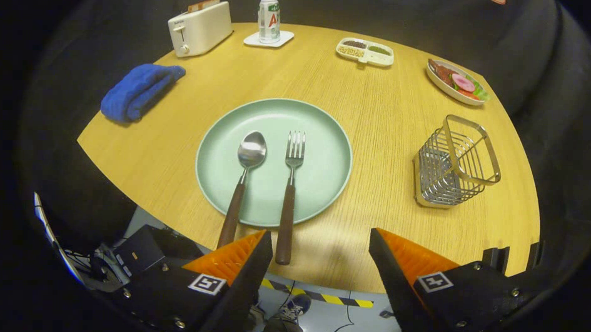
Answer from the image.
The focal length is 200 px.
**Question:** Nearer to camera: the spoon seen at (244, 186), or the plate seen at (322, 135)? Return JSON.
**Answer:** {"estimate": "spoon"}

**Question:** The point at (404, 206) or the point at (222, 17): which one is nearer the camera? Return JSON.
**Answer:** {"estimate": "point at (404, 206)"}

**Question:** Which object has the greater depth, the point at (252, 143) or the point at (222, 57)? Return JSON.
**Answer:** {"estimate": "point at (222, 57)"}

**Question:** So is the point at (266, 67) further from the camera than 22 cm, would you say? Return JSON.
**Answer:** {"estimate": true}

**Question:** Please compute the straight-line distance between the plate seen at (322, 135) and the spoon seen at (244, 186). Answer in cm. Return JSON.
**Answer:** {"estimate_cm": 13.9}

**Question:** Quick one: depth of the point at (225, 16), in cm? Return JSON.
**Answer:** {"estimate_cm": 46.8}

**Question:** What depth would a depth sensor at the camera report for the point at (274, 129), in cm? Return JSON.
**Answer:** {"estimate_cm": 30.7}

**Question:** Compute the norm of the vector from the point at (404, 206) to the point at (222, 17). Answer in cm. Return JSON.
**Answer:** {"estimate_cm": 75.1}

